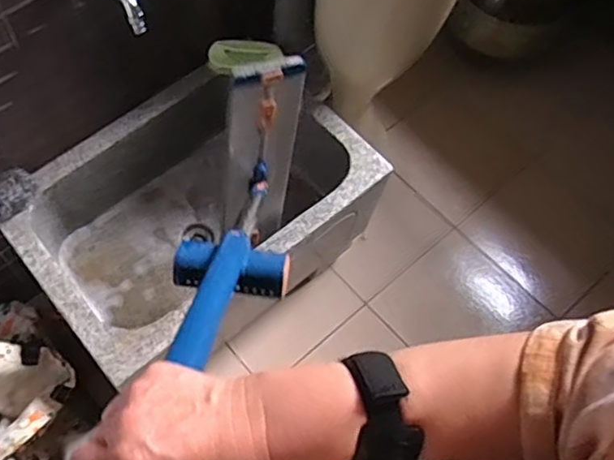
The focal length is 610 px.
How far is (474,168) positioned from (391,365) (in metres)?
1.336

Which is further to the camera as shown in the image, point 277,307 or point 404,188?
point 404,188

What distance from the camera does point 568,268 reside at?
5.349ft

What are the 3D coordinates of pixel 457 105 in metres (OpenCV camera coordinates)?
(0.369, -0.311, 1.581)

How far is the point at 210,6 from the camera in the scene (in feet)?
3.412

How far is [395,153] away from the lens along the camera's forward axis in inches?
60.86

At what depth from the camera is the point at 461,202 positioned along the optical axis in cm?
155.7

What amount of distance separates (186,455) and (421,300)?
1154 mm

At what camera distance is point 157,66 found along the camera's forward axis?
103.3 cm

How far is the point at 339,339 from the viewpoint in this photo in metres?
1.354

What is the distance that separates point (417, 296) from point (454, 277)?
11.6 cm

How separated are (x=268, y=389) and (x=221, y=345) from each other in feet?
3.157

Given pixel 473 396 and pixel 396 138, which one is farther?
pixel 396 138

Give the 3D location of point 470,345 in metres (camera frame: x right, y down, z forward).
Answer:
(0.093, 0.067, 0.371)

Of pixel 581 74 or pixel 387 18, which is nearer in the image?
pixel 387 18

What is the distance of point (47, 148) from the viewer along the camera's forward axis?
0.976 meters

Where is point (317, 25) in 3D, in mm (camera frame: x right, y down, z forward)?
(16, -374, 1119)

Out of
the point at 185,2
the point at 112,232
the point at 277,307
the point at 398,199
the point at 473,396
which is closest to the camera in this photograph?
the point at 473,396

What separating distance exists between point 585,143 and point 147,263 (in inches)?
45.86

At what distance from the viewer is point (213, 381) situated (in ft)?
1.184

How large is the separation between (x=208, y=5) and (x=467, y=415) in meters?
0.888

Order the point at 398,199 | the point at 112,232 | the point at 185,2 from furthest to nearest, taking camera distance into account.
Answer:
the point at 398,199 → the point at 112,232 → the point at 185,2

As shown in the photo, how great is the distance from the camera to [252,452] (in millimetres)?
333
